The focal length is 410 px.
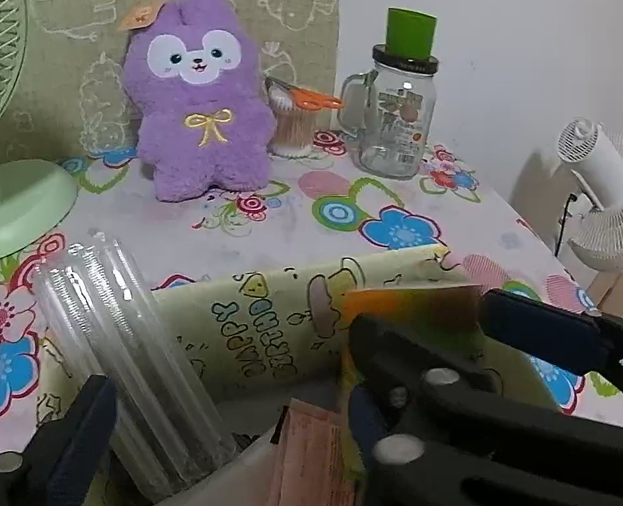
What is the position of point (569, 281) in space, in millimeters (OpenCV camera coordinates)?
(273, 24, 363)

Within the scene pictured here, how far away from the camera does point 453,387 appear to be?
76 millimetres

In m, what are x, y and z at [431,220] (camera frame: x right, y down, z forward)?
(0.123, -0.033, 0.400)

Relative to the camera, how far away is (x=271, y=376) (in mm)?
209

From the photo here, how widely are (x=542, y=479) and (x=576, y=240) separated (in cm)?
76.0

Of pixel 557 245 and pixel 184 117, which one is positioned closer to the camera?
pixel 184 117

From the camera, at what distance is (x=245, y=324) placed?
178mm

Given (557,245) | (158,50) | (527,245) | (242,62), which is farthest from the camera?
(557,245)

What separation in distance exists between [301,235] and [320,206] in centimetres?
5.1

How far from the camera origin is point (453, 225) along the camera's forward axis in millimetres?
398

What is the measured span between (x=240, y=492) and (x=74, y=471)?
85mm

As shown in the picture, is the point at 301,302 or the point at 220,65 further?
the point at 220,65

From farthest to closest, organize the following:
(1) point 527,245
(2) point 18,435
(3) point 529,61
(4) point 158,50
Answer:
1. (3) point 529,61
2. (1) point 527,245
3. (4) point 158,50
4. (2) point 18,435

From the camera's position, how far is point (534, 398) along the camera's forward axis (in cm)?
14.7

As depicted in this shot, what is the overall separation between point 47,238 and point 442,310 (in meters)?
0.338

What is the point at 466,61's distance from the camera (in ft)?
1.782

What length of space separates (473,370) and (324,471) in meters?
0.100

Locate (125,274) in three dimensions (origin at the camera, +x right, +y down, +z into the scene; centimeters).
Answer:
(-6.8, 0.8, 13.7)

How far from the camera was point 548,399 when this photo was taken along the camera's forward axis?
0.465 feet

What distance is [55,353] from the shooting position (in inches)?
5.03

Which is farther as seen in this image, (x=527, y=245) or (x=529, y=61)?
(x=529, y=61)

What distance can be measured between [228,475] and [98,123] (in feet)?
1.433

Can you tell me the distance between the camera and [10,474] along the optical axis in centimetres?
5.4
